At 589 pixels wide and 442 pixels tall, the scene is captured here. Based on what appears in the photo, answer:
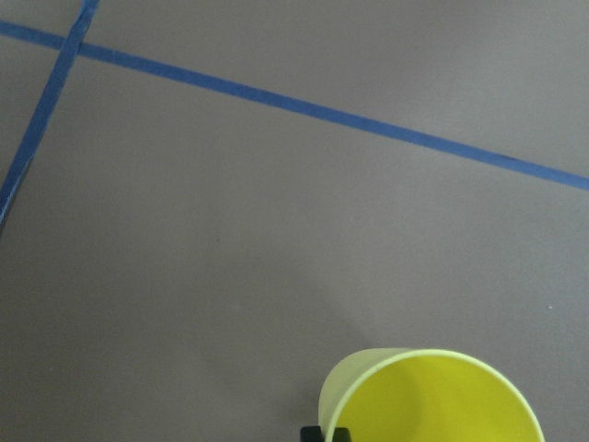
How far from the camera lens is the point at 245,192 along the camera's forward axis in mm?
256

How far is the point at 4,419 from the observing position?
209mm

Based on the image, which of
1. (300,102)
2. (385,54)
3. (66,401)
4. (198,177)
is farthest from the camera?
(385,54)

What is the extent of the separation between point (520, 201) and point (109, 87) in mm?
274

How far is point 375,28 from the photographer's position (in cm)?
30.3

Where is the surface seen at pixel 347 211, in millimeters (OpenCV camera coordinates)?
(32, -8, 264)

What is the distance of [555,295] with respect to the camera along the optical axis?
276 millimetres

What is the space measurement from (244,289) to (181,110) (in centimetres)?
11.5

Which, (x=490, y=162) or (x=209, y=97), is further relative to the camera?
(x=490, y=162)

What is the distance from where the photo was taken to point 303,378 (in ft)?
0.775

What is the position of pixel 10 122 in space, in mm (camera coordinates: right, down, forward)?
(-162, -57, 243)

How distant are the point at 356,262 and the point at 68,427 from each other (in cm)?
17.5

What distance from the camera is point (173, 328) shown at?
0.232 metres

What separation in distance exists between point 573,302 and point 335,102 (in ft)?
0.664

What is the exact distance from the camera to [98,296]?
0.229m

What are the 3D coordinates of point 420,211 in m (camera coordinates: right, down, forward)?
(0.080, -0.008, 0.273)

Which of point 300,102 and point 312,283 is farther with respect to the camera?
point 300,102

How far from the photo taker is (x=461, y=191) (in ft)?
0.927

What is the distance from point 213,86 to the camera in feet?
0.891

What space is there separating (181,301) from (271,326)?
5.2 centimetres

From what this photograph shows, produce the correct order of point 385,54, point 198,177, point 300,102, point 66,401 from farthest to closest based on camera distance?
1. point 385,54
2. point 300,102
3. point 198,177
4. point 66,401

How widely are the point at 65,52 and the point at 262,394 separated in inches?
9.18
